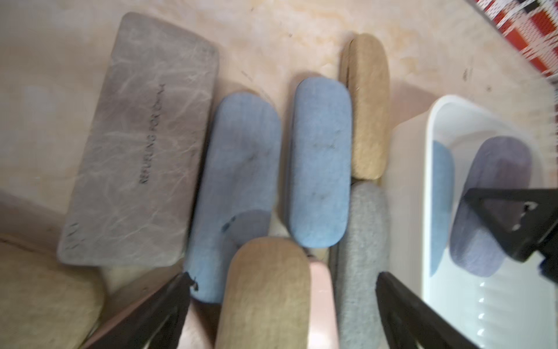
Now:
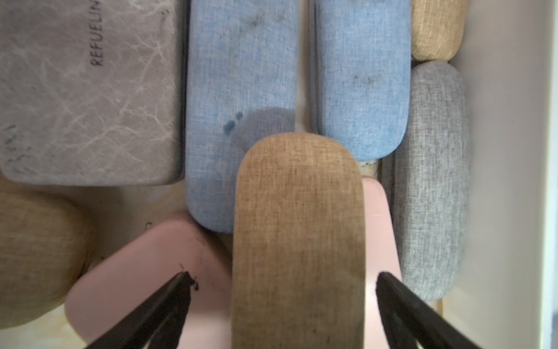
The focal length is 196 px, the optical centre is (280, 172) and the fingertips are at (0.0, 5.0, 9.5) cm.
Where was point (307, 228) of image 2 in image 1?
[273, 312]
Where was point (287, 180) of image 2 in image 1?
[263, 278]
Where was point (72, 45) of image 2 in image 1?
[129, 170]
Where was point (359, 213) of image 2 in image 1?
[307, 299]
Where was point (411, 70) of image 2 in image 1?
[350, 189]
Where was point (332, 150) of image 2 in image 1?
[293, 255]
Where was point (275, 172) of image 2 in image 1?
[256, 272]
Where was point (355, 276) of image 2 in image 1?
[299, 346]
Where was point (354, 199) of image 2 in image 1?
[305, 290]
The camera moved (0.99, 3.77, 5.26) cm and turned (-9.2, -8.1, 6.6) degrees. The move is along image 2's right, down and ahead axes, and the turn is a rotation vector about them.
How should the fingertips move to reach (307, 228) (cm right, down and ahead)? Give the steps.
Same point in image 1: (273, 312)
Lens distortion: small, but non-square pixels can throw off triangulation
Depth ~ 7.5 cm
Right of the camera = (x - centre x) * depth / focal length = (307 - 280) * 7.5 / 196 = 1.0 cm
Down from the camera = (y - centre y) * depth / focal length = (228 - 172) * 7.5 / 196 = 2.1 cm
From the fingertips = (right, down, depth) - fingertips = (1.0, 2.1, 7.5) - (0.0, 5.0, 9.5) = (1.0, -2.9, -2.0) cm
Between the fingers? no
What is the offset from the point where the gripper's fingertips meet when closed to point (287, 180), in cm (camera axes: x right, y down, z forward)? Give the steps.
Same point in image 1: (263, 278)
Lens distortion: small, but non-square pixels can throw off triangulation
Depth ~ 7.7 cm
Right of the camera = (x - centre x) * depth / focal length = (287 - 280) * 7.7 / 196 = 0.3 cm
Down from the camera = (y - centre y) * depth / focal length = (180 - 172) * 7.7 / 196 = 0.3 cm
From the fingertips = (right, down, depth) - fingertips = (0.3, 0.3, 7.7) - (0.0, 5.0, 9.5) = (0.3, -4.7, -1.8) cm
Between the fingers? no
